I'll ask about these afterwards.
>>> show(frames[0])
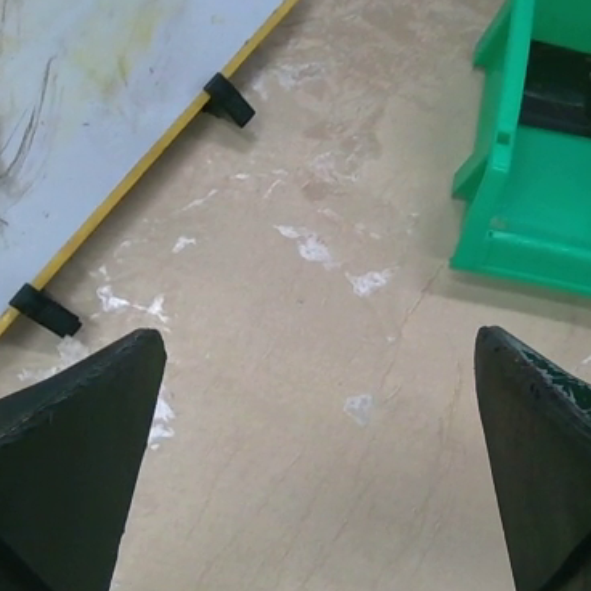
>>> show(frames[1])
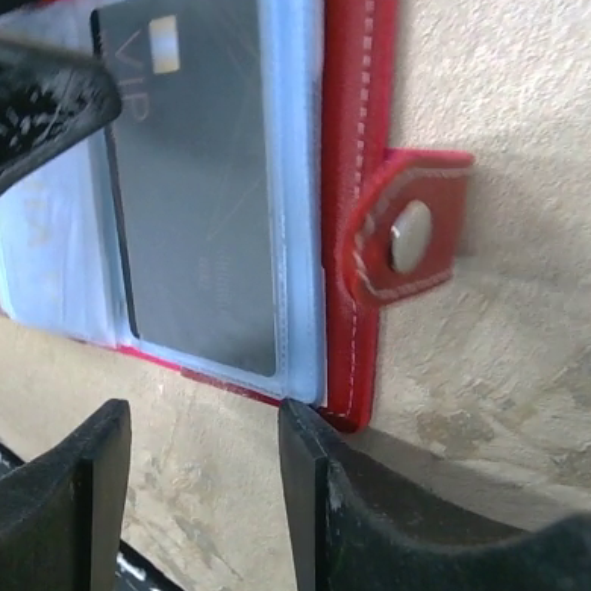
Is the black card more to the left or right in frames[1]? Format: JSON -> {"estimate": "left"}
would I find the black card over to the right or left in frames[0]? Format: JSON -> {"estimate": "right"}
